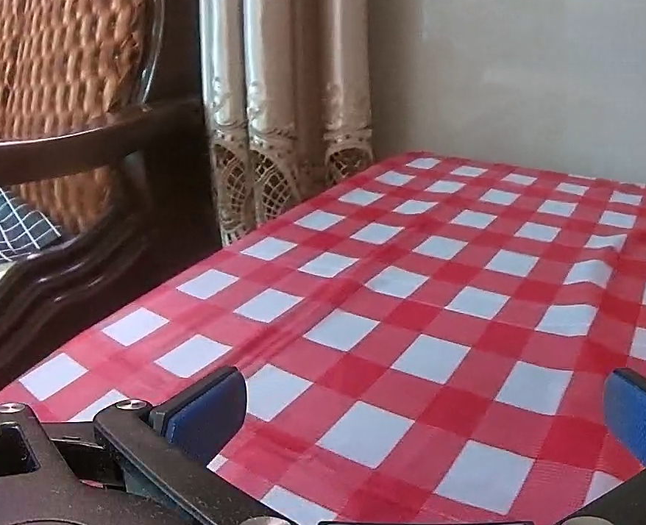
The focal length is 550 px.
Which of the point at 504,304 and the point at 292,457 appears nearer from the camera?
the point at 292,457

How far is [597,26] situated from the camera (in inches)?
19.70

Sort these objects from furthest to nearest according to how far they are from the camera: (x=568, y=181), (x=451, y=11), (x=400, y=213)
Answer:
(x=451, y=11)
(x=568, y=181)
(x=400, y=213)

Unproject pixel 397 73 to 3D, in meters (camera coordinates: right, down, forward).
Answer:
(0.090, -0.240, 0.668)

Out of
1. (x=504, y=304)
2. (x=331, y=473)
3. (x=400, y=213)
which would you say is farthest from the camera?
(x=400, y=213)

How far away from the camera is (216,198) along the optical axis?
70.0 centimetres

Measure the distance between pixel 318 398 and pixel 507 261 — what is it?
0.603ft

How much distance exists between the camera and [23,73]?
3.023 feet

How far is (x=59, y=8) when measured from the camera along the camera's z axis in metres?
0.820

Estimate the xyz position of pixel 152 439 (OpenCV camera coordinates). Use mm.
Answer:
(-30, 30, 88)

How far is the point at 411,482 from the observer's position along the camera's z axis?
204 millimetres

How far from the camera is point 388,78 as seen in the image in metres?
0.678

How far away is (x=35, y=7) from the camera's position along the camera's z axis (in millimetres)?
893

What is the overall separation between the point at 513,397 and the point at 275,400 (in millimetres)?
113

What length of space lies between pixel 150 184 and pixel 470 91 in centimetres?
43.1

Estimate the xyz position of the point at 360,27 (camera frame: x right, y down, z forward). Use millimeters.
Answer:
(38, -280, 615)

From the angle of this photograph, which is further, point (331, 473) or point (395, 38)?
point (395, 38)

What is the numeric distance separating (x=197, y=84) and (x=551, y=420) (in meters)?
0.657

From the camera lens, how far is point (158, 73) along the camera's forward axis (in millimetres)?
707

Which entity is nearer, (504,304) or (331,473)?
(331,473)

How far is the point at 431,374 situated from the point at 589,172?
0.420 meters

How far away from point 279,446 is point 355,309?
117mm

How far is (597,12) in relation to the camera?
49.4cm
